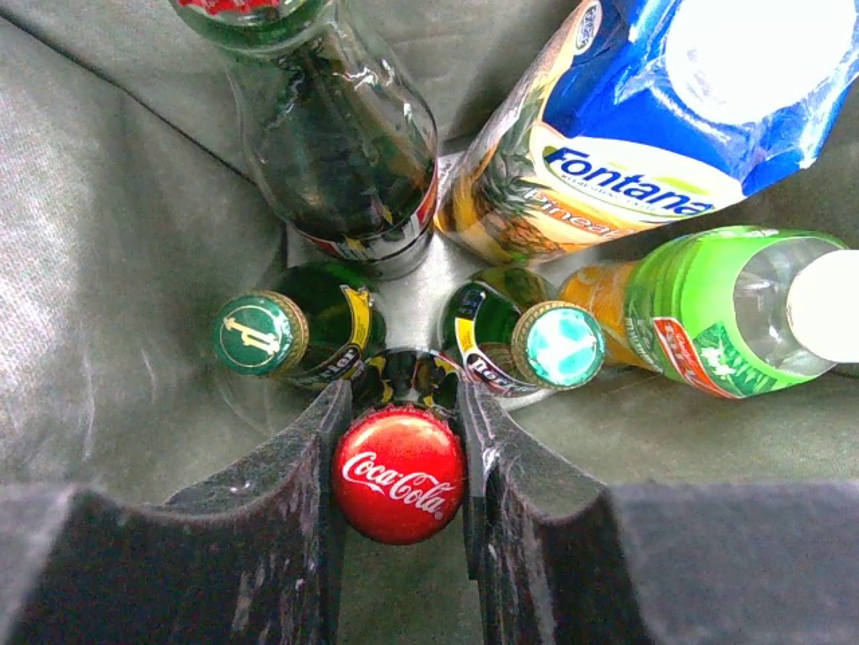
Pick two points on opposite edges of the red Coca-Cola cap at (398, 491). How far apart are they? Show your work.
Actual size ≈ 2.7 cm
Opposite edges: (398, 407), (398, 544)
Apparent size = 544 − 407 = 137 px
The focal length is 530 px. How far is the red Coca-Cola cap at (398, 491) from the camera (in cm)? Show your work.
Distance = focal length × actual size ÷ apparent size = 530 × 2.7 ÷ 137 = 10.4 cm
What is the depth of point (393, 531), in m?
0.10
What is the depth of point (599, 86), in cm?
13.1
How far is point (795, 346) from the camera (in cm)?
15.3
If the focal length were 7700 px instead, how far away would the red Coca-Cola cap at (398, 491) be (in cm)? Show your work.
Distance = focal length × actual size ÷ apparent size = 7700 × 2.7 ÷ 137 = 151.8 cm
